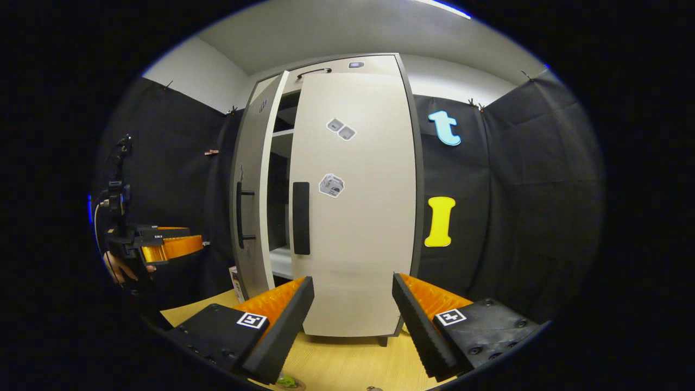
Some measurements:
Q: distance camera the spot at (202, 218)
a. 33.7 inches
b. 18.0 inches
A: a
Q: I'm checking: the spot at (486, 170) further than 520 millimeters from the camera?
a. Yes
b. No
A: a
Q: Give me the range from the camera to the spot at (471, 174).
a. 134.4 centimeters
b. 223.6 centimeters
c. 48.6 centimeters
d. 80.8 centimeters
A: d
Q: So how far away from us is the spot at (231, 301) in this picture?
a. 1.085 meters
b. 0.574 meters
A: b
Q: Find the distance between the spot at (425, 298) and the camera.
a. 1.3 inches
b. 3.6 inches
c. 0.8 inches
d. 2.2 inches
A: b
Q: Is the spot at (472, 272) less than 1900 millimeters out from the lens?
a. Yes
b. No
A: a
